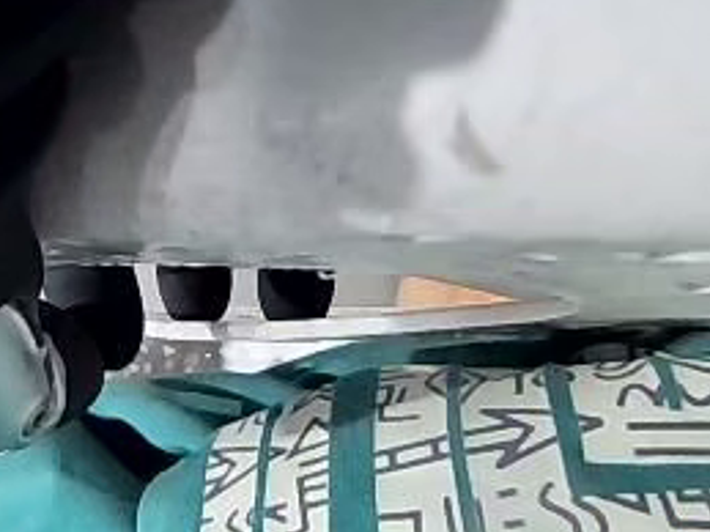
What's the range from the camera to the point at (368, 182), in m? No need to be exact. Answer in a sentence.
From the viewpoint of this photo, the point at (368, 182) is 0.07 m away.
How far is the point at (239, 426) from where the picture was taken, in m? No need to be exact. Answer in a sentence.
In this image, the depth of the point at (239, 426) is roughly 0.12 m.
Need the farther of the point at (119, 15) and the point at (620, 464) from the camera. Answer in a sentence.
Of the point at (119, 15) and the point at (620, 464), the camera is farther from the point at (620, 464).
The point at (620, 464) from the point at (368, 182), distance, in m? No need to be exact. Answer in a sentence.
In the real scene, the point at (620, 464) and the point at (368, 182) are separated by 0.06 m, point to point.
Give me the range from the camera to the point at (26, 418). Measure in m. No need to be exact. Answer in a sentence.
Measured from the camera, the point at (26, 418) is 0.09 m away.
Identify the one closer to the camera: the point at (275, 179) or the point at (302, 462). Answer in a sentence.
Of the point at (275, 179) and the point at (302, 462), the one in front from the camera's view is the point at (275, 179).
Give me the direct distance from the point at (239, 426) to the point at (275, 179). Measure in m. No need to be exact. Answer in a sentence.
The point at (239, 426) and the point at (275, 179) sit about 0.06 m from each other.
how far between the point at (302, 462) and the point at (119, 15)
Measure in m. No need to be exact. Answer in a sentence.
The distance from the point at (302, 462) to the point at (119, 15) is 0.06 m.
